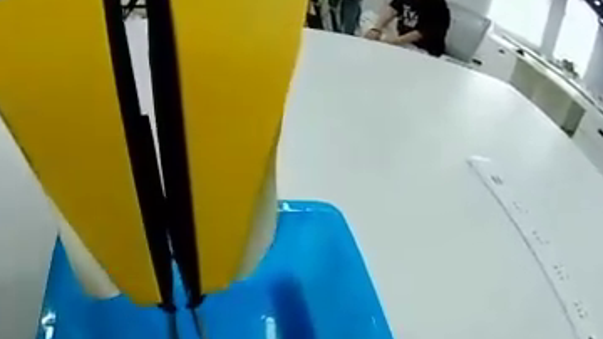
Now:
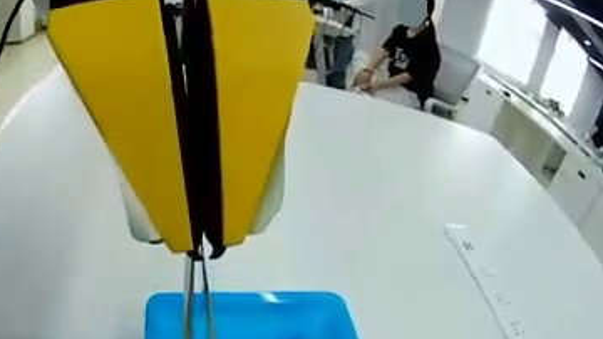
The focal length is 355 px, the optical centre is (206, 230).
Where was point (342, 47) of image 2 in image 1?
[348, 9]
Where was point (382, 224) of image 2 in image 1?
[395, 152]
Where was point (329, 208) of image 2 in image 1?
[330, 136]
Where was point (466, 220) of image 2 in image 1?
[490, 155]
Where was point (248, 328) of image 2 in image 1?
hidden
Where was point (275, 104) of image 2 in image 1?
moved
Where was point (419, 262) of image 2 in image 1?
[442, 194]
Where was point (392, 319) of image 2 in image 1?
[414, 256]
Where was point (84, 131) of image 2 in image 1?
hidden
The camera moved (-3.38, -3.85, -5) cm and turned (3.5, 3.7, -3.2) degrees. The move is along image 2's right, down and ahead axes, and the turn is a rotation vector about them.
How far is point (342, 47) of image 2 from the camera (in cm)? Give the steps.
In image 1: (348, 9)
Lens distortion: too large to triangulate
Estimated depth ≈ 191.8 cm
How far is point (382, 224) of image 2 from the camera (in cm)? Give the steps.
In image 1: (395, 152)
Lens distortion: too large to triangulate
Estimated depth ≈ 36.3 cm
